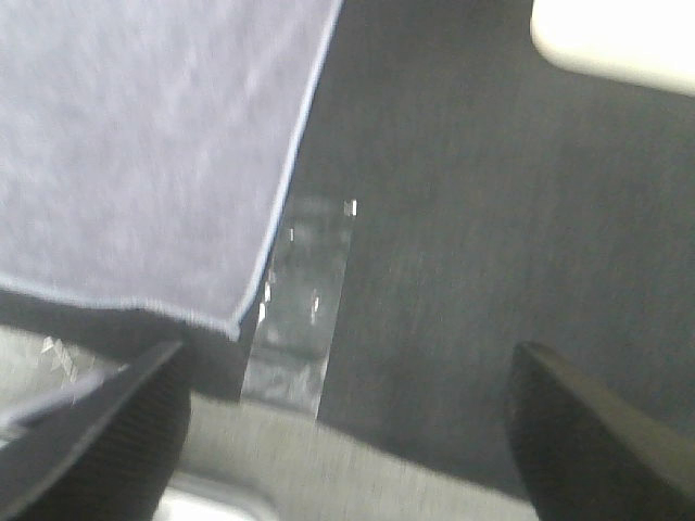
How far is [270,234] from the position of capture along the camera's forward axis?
1.096ft

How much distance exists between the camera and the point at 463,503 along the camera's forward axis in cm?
31.2

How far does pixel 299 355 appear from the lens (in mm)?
315

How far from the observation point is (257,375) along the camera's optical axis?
31.3 cm

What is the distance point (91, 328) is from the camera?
32.2 cm

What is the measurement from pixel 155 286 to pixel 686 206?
328 mm

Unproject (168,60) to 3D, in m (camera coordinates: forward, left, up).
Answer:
(0.365, 0.119, 0.121)

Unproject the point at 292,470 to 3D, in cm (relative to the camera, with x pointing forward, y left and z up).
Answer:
(31.8, 3.2, -13.3)

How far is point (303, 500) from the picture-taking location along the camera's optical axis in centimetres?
31.6

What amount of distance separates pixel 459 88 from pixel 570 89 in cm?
7.3

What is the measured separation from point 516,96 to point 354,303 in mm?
174

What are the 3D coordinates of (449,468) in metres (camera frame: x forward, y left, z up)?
(0.303, -0.056, -0.126)

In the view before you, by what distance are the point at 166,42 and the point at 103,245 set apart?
14.3 centimetres

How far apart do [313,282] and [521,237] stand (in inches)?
5.15

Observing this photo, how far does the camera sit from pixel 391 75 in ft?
1.189

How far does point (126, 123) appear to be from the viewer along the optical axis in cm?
35.3

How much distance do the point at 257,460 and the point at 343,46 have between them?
0.882 feet

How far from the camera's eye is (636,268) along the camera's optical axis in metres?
0.329
